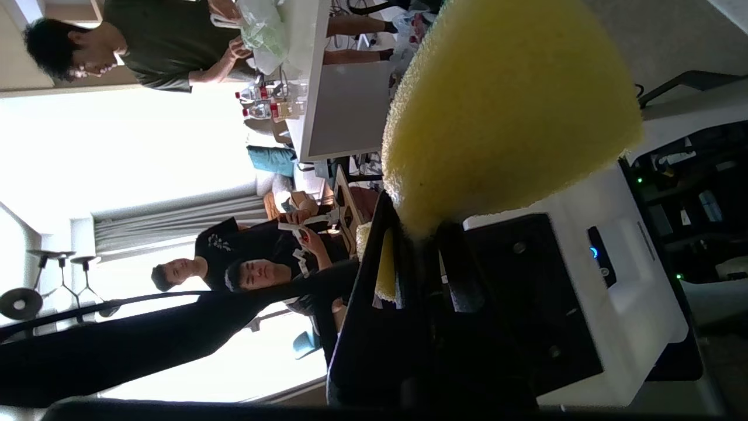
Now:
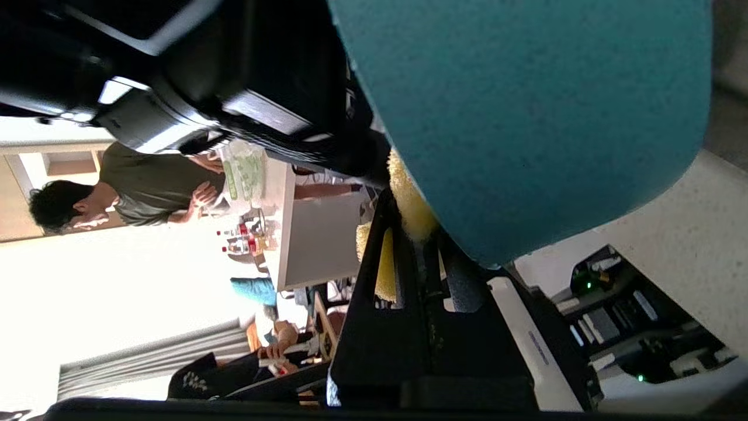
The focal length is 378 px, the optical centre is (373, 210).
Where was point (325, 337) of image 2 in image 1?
[345, 210]
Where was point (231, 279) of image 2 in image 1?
[248, 147]
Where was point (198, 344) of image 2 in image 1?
[218, 207]
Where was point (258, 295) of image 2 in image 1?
[275, 165]
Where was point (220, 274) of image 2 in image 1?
[237, 141]
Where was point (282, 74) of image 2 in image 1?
out of view
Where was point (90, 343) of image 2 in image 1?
[117, 199]
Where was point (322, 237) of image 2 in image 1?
[348, 107]
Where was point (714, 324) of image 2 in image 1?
out of view
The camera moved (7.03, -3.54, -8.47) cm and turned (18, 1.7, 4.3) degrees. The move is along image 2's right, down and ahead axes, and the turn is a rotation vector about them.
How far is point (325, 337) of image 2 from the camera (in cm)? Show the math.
Match in image 1: (345, 210)
Lens distortion: small
Without the rotation = (345, 210) rotated by (-18, -1.7, -4.3) degrees = (337, 336)
Disparity in x = 337 − 325 = 12 px
Pixels from centre = 337 − 373 = -36 px
Depth = (focal length × move right − pixels from centre × move ahead) ÷ disparity = (378 × 7.03 − (-36) × (-8.47)) ÷ 12 = (2657.34 − 304.92) ÷ 12 = 2352.42 ÷ 12 = 196.0 cm
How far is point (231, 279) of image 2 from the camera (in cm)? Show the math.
Match in image 1: (248, 147)
Lens distortion: small
Without the rotation = (248, 147) rotated by (-18, -1.7, -4.3) degrees = (235, 277)
Disparity in x = 235 − 231 = 4 px, too small to triangulate
Depth ≈ 349.8 cm
